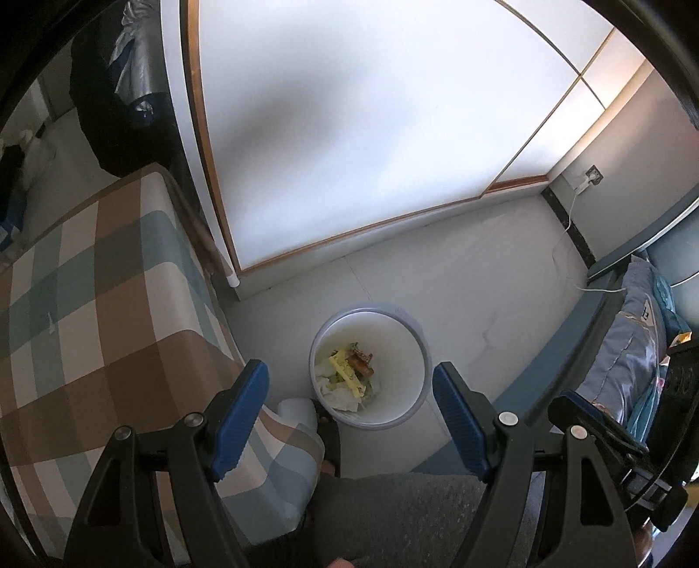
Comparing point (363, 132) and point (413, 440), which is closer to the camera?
point (363, 132)

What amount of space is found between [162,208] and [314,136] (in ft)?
0.652

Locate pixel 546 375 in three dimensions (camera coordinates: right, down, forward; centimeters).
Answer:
(48.1, 18.7, 50.6)

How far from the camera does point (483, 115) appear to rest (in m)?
0.370

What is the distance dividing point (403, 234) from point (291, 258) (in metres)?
0.376

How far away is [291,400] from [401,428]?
27.3 centimetres

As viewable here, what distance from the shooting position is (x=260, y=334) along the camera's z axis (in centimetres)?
59.6

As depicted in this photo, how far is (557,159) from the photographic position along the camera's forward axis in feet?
2.793

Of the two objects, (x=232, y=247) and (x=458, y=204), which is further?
(x=458, y=204)

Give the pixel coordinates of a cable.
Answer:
(574,202)

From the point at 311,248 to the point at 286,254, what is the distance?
58mm

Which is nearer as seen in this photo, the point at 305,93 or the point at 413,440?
the point at 305,93

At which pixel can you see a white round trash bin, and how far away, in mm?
(411,341), 451 mm

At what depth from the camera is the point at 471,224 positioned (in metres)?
0.870

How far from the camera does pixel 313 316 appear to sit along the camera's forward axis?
2.091 feet

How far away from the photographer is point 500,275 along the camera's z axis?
0.812m

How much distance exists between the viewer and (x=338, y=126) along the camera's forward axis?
29.2 cm

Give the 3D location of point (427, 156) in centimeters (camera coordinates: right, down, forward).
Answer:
(14.8, -26.7, 44.4)

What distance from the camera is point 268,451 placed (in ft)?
0.769
